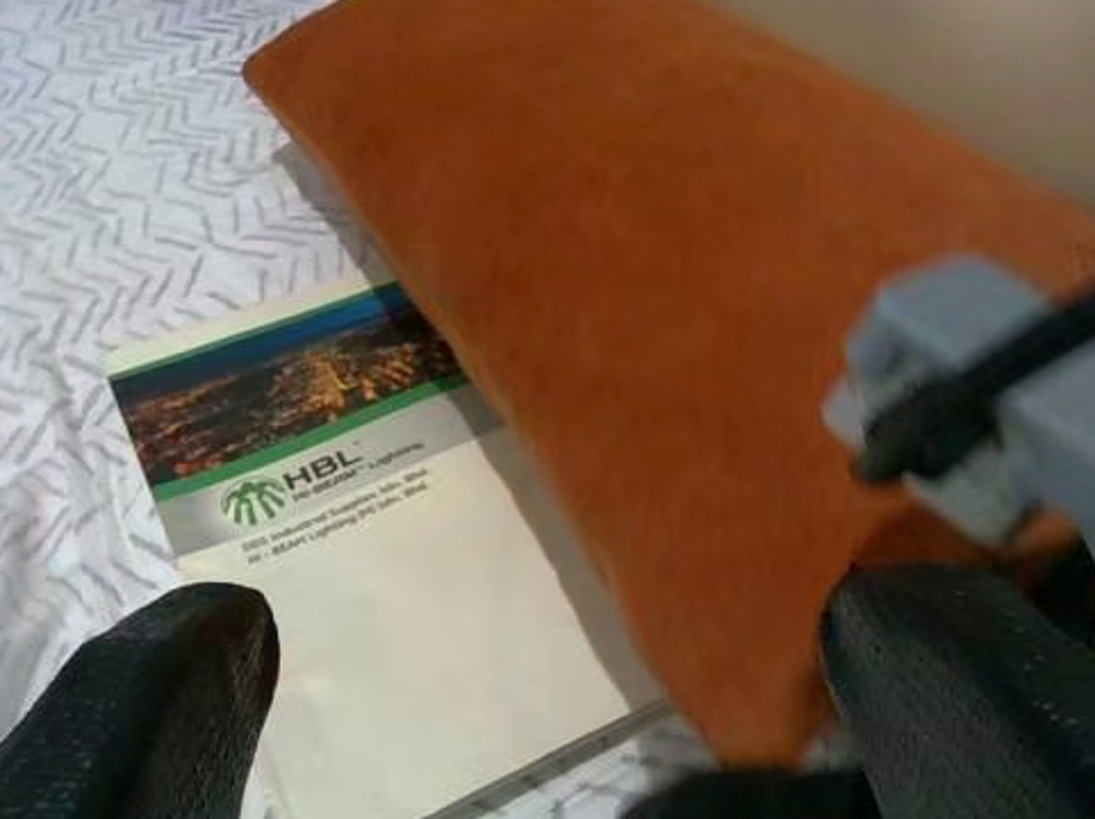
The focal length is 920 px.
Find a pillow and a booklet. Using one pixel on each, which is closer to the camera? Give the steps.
Pillow: pixel (647, 214), depth ~ 31.8 cm
Booklet: pixel (333, 472), depth ~ 39.5 cm
Compare the depths: 31.8 < 39.5
Answer: pillow
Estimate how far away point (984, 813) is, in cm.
7.1
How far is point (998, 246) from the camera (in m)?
0.30
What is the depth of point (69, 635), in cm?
35.3
